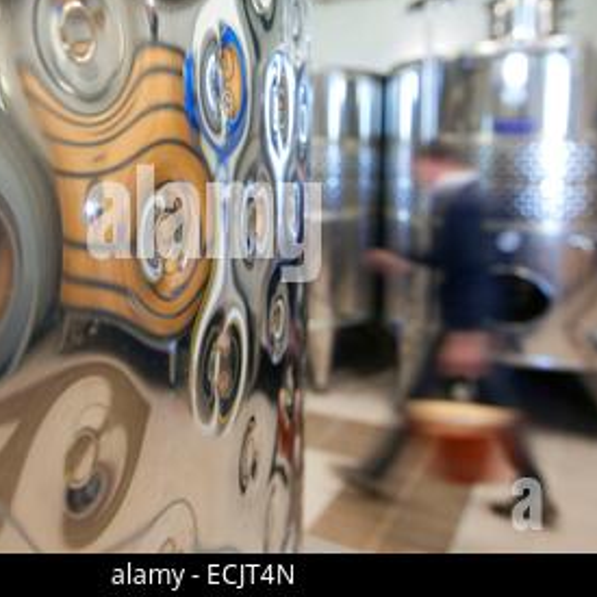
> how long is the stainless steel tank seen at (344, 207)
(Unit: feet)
6.5
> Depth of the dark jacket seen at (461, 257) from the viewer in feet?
11.3
